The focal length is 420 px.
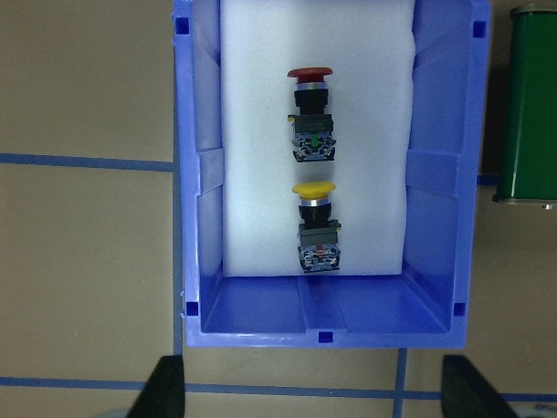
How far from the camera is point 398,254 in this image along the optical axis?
401mm

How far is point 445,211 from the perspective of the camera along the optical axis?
30.7 cm

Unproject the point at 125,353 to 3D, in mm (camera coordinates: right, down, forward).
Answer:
(-163, 154, 451)

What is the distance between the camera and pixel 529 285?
0.443 meters

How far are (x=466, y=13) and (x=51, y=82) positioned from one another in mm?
365

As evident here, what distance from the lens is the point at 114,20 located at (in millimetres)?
399

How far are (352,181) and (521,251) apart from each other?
202 mm

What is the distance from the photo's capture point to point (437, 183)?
1.038ft

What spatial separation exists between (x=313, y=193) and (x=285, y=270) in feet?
0.284

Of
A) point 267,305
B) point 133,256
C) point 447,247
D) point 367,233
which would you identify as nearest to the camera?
point 447,247

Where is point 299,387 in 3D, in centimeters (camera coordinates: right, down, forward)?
(2.2, 19.4, 45.9)

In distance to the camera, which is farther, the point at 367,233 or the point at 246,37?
the point at 367,233

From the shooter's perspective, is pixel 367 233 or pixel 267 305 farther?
pixel 367 233

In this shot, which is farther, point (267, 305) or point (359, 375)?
point (359, 375)

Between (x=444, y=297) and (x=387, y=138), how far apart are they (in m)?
0.153

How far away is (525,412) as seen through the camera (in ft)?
1.530

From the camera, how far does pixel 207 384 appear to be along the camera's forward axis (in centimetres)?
45.8

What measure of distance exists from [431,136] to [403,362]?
0.256 metres

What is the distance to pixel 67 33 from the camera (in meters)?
0.401

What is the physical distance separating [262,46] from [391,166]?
15.9 centimetres

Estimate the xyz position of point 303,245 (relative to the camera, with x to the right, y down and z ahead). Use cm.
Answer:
(2.2, 3.2, 37.1)

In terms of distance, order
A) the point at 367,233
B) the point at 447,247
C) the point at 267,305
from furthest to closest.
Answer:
the point at 367,233 → the point at 267,305 → the point at 447,247

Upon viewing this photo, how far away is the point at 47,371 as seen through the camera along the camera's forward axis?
1.488 ft
